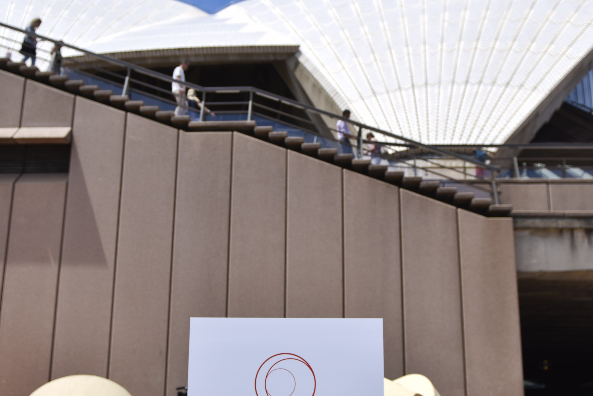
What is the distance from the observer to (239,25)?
27.3m

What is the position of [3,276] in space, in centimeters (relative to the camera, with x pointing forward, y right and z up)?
(1205, -563, -152)

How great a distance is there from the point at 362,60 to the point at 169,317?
15.3m

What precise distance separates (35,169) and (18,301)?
275cm

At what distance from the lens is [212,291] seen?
1175 cm

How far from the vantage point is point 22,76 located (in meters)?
13.4

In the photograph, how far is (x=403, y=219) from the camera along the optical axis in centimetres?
1238

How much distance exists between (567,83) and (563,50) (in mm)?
1161

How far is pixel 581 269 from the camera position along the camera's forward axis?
42.6 ft

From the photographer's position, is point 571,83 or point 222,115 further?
point 571,83

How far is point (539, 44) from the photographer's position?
22768 mm

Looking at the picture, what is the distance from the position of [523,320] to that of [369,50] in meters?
11.8

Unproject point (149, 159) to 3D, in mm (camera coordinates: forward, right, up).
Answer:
(12566, -2909, 760)

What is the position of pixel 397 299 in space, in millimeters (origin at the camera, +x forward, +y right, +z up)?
(11885, 1904, -1910)

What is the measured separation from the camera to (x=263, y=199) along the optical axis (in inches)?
482

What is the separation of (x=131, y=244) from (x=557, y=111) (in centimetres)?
2274

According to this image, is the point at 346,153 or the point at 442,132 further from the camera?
the point at 442,132

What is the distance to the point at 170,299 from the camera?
11.7 meters

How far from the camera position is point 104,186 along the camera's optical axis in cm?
1244

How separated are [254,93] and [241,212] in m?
3.56

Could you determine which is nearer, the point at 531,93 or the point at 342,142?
the point at 342,142
